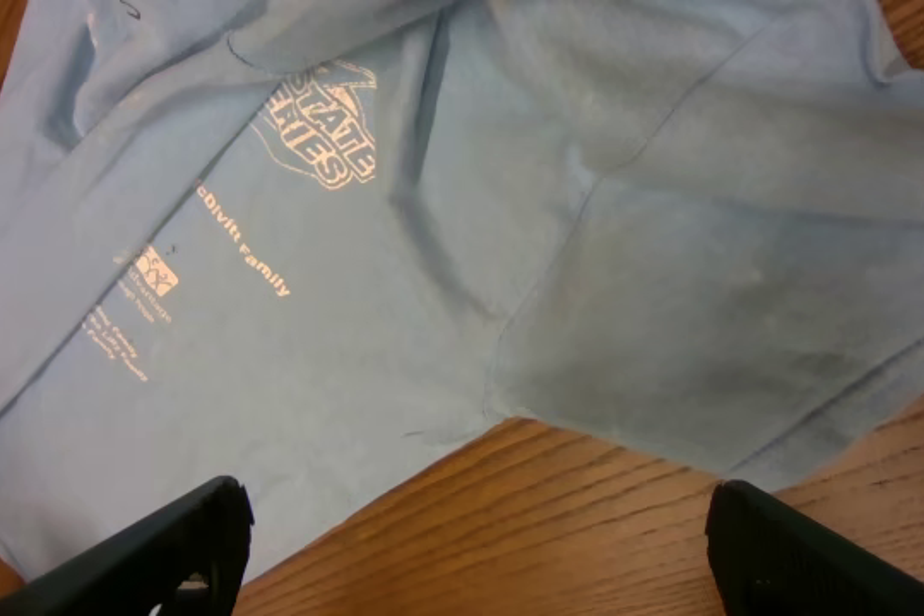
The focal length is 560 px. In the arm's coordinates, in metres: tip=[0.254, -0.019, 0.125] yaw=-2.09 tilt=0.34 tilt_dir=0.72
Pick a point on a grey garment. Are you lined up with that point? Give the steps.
Grey garment: at (666, 245)
Where the gripper would land: (589, 290)
Error right in the image ≈ 0.027 m
Error up in the image ≈ 0.020 m
Image right, in the arm's axes = (cos(yaw), sin(yaw)) = (cos(-2.09), sin(-2.09)) = (-0.496, -0.868)
Image up, in the arm's axes = (-sin(yaw), cos(yaw)) = (0.868, -0.496)
Move = error right × image right + error up × image up = 0.027 × (-0.496, -0.868) + 0.020 × (0.868, -0.496) = (0.004, -0.033) m
Goal = tip + move = (0.254, -0.019) + (0.004, -0.033) = (0.258, -0.052) m
Distance to move = √(0.004² + (-0.033)²) = 0.033 m
Lined up (within 0.02 m)? 0.033 ≥ 0.02, so no
